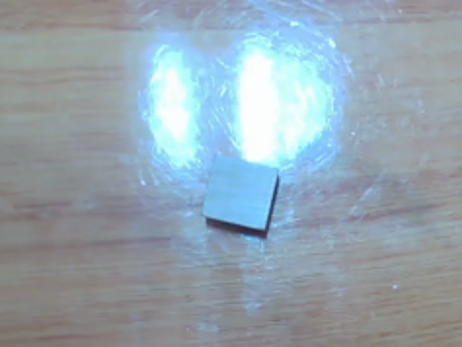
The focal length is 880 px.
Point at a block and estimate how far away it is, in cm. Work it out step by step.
Position in the image: (240, 195)
Opposite edges: (209, 186), (272, 201)
Apparent size = sqrt((272 - 209)^2 + (201 - 186)^2) = 65 px
Physical size: about 2.9 cm
Depth = focal length * physical size / apparent size = 880 * 2.9 / 65 = 39.3 cm
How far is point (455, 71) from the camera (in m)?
0.424
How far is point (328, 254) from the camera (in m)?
0.426
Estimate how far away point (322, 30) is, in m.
0.423
